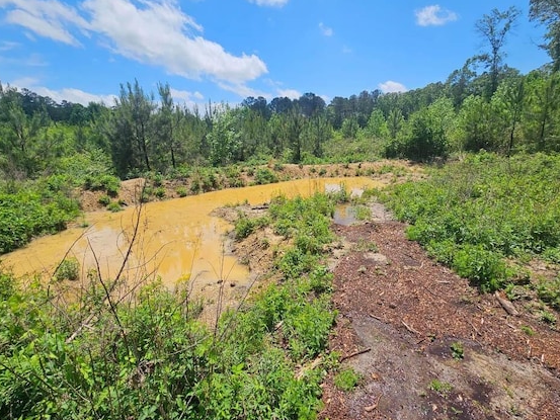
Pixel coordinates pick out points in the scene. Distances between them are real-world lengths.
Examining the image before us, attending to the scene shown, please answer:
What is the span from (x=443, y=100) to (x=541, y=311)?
91.2 feet

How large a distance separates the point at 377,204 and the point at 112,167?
1594 cm

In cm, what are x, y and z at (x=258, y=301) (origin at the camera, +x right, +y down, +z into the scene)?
(-37, 161, 500)

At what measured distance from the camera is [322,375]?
3431 mm

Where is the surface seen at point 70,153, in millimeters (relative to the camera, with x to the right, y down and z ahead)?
(-17553, -4811, 23760)

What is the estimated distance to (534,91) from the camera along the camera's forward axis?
1436 centimetres

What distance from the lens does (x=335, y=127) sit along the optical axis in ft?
195

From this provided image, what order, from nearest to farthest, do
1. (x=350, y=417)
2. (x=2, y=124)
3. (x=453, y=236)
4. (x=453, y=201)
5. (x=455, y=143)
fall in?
(x=350, y=417), (x=453, y=236), (x=453, y=201), (x=2, y=124), (x=455, y=143)

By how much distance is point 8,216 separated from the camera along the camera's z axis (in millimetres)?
9313

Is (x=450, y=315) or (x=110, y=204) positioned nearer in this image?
(x=450, y=315)

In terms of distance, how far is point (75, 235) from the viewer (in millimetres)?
10295

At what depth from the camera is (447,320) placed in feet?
14.0

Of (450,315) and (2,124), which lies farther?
(2,124)

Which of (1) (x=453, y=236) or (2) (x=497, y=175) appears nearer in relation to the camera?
(1) (x=453, y=236)

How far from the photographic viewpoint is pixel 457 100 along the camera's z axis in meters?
38.0

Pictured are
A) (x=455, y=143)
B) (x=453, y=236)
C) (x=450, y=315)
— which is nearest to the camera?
(x=450, y=315)

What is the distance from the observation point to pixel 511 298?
14.9 feet

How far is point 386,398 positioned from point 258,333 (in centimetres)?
187

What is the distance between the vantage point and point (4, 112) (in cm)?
1302

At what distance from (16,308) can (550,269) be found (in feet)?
26.0

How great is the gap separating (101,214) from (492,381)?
14417mm

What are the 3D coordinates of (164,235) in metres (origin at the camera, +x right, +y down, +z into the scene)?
(-4.20, 0.90, 10.32)

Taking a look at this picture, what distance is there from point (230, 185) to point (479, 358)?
15929 millimetres
